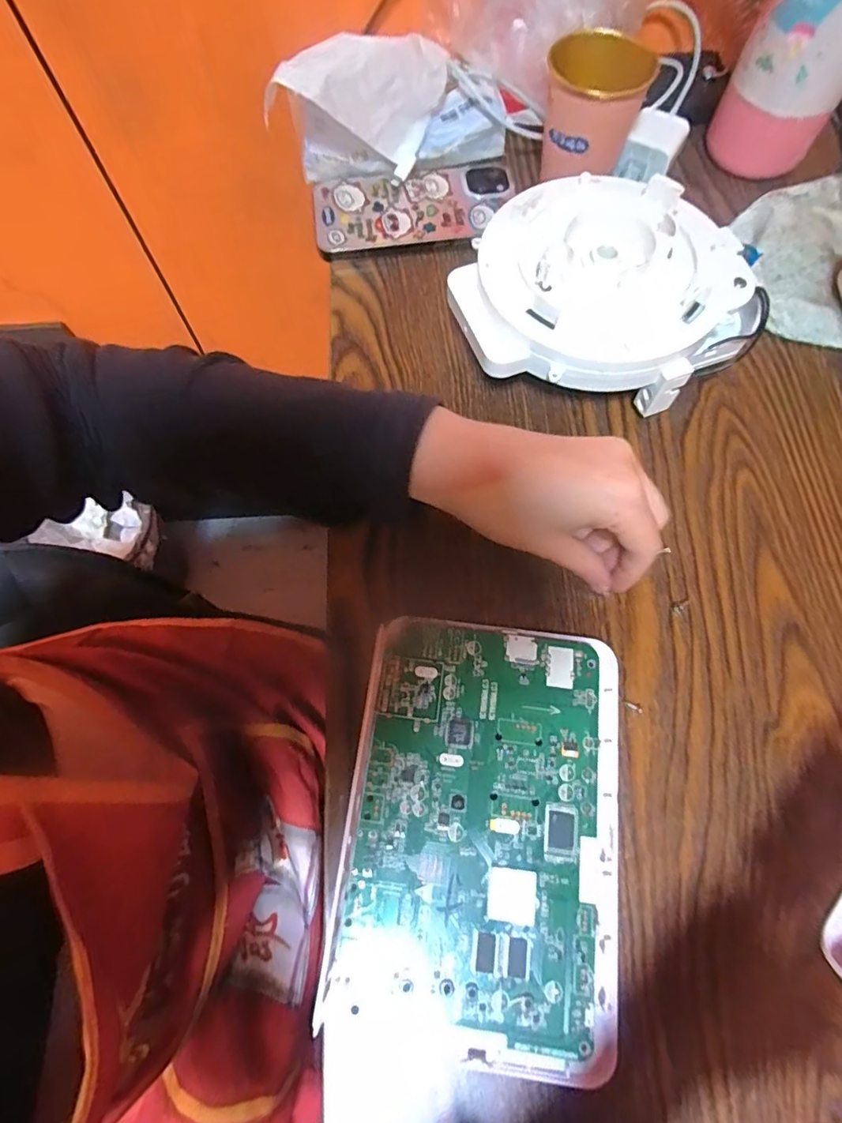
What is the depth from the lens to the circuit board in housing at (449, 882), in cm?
23.7
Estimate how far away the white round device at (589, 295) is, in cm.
30.4
